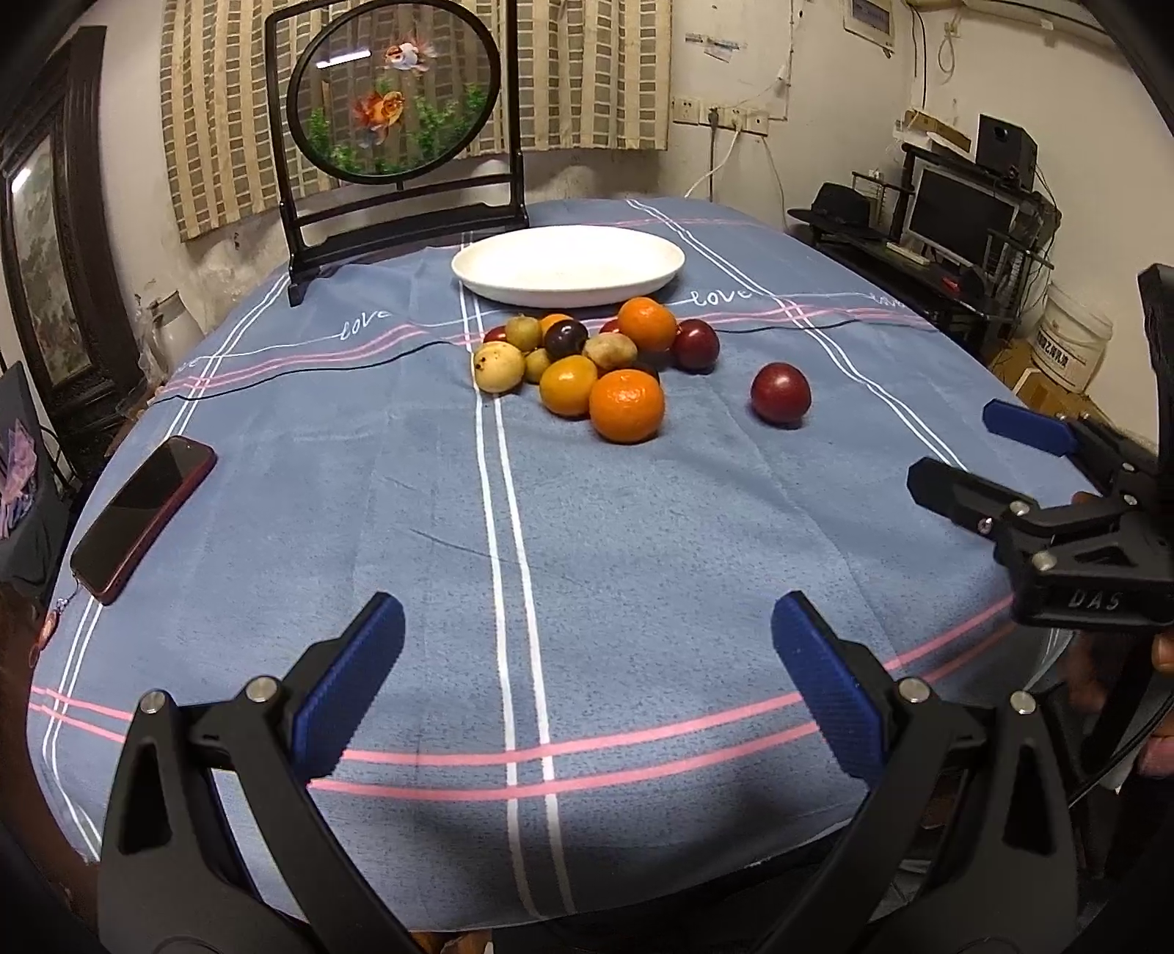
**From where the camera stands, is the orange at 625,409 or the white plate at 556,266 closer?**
orange

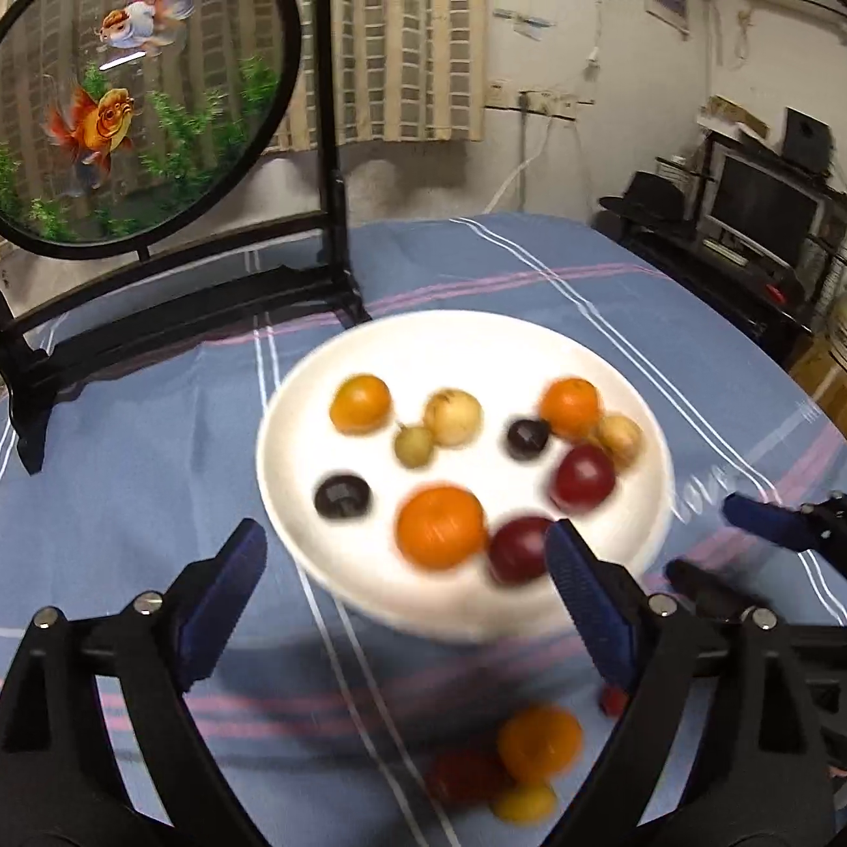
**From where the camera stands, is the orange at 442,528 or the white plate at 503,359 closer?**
orange

